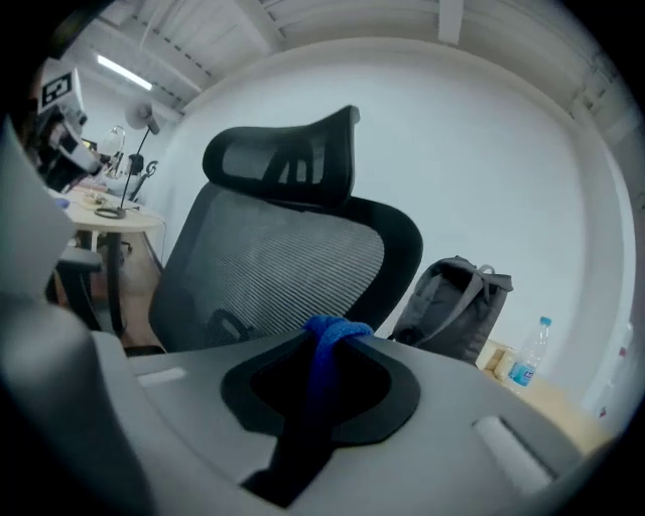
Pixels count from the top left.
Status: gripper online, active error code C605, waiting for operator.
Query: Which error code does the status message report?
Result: C605
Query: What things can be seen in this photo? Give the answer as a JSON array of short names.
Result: ["office chair", "backpack", "bottle", "blue cloth", "table", "ceiling light", "white wall"]
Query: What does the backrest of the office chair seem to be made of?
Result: Mesh fabric in a plastic frame
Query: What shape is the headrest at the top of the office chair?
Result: The headrest is a wide, curved, roughly rectangular shape with rounded corners.
Query: Pick the farther one: the surface at (276, 141) or the blue cloth near (328, 343). Tell me briefly.
Result: The surface at (276, 141).
